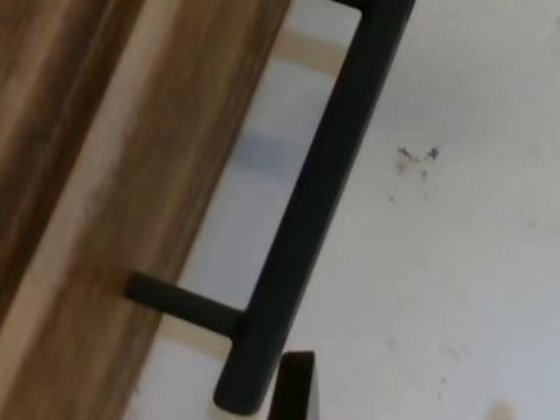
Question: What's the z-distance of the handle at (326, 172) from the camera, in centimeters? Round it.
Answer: About 31 cm.

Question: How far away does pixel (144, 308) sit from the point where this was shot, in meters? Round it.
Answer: Around 0.34 m.

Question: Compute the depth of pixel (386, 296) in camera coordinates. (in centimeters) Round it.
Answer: About 37 cm from the camera.

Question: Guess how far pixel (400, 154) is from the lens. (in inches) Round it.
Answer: 15 in from the camera.

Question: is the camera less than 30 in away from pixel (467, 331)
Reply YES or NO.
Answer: YES

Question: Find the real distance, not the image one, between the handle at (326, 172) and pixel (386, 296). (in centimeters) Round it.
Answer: I'd say 8 cm.

